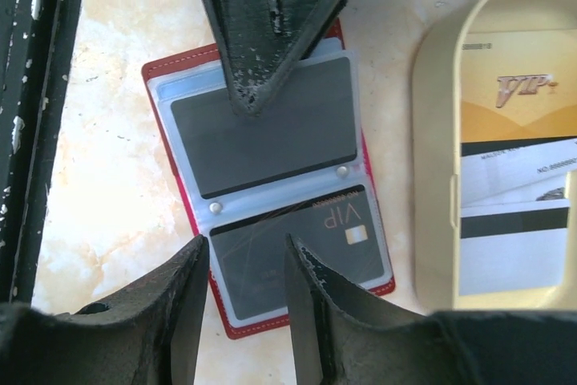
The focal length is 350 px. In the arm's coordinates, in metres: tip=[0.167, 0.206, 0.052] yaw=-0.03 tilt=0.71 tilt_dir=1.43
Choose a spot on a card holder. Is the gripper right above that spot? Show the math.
Card holder: at (272, 172)
Where the gripper would land: (240, 224)
Error right in the picture ≈ 0.016 m
Error up in the picture ≈ 0.026 m
Picture right, in the arm's axes = (cos(yaw), sin(yaw)) = (cos(-0.03), sin(-0.03)) = (1.000, -0.030)
Picture up, in the arm's axes = (-sin(yaw), cos(yaw)) = (0.030, 1.000)
Move = error right * picture right + error up * picture up = 0.016 * (1.000, -0.030) + 0.026 * (0.030, 1.000) = (0.017, 0.026) m
Target = tip + move = (0.167, 0.206) + (0.017, 0.026) = (0.184, 0.232) m
Length of the move = sqrt(0.017^2 + 0.026^2) = 0.031 m
Lined up (within 0.02 m)? 0.031 >= 0.02, so no
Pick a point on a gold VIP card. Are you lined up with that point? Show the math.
Gold VIP card: at (525, 76)
Where the gripper would land: (240, 224)
Error right in the picture ≈ 0.146 m
Error up in the picture ≈ 0.077 m
Picture right, in the arm's axes = (cos(yaw), sin(yaw)) = (cos(-0.03), sin(-0.03)) = (1.000, -0.030)
Picture up, in the arm's axes = (-sin(yaw), cos(yaw)) = (0.030, 1.000)
Move = error right * picture right + error up * picture up = 0.146 * (1.000, -0.030) + 0.077 * (0.030, 1.000) = (0.148, 0.073) m
Target = tip + move = (0.167, 0.206) + (0.148, 0.073) = (0.315, 0.279) m
Length of the move = sqrt(0.148^2 + 0.073^2) = 0.165 m
Lined up (within 0.02 m)? 0.165 >= 0.02, so no
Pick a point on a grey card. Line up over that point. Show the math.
Grey card: at (246, 151)
Where the gripper would land: (240, 224)
Error right in the picture ≈ 0.002 m
Error up in the picture ≈ 0.037 m
Picture right, in the arm's axes = (cos(yaw), sin(yaw)) = (cos(-0.03), sin(-0.03)) = (1.000, -0.030)
Picture up, in the arm's axes = (-sin(yaw), cos(yaw)) = (0.030, 1.000)
Move = error right * picture right + error up * picture up = 0.002 * (1.000, -0.030) + 0.037 * (0.030, 1.000) = (0.003, 0.037) m
Target = tip + move = (0.167, 0.206) + (0.003, 0.037) = (0.170, 0.243) m
Length of the move = sqrt(0.003^2 + 0.037^2) = 0.037 m
Lined up before moving (within 0.02 m)? 0.037 >= 0.02, so no
